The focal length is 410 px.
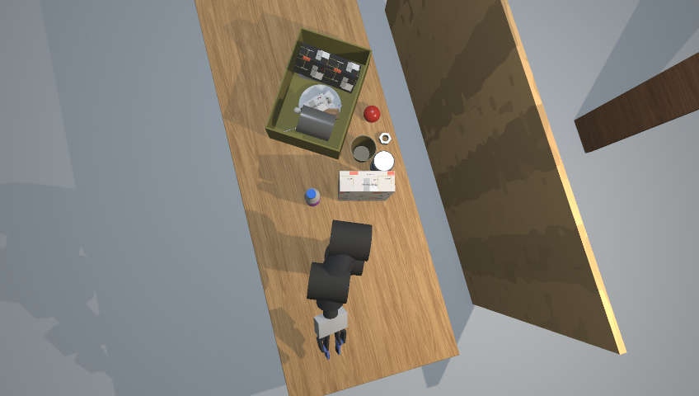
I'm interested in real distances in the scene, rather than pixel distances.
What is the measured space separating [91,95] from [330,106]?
1.604 m

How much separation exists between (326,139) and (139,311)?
1488 millimetres

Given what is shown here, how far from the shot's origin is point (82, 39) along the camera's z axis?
2.320 m

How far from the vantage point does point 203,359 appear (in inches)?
83.52

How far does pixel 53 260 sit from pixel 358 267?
1.812 meters

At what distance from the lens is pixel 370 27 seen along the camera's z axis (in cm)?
241.7

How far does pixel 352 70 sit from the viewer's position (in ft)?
4.476

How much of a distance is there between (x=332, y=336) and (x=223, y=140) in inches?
52.72

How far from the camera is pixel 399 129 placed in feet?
7.681

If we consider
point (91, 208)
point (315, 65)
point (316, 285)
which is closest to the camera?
point (316, 285)

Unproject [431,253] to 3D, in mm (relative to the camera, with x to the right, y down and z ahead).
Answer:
(448, 304, 2255)

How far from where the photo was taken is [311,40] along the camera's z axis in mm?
1485

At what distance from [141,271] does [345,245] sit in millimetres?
1534

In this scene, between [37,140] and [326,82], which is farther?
[37,140]

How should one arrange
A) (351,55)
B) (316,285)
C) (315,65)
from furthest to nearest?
1. (351,55)
2. (315,65)
3. (316,285)

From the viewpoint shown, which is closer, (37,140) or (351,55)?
(351,55)

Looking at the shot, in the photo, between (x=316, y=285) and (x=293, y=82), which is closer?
(x=316, y=285)

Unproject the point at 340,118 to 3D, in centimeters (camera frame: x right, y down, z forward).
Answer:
(-3.2, -29.1, 151.0)

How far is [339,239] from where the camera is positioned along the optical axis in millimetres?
1108

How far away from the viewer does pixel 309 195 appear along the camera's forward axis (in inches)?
52.19

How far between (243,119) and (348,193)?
508mm

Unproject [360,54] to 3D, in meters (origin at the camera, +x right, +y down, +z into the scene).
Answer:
(0.040, -0.513, 1.470)

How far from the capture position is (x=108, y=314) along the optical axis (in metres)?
2.128
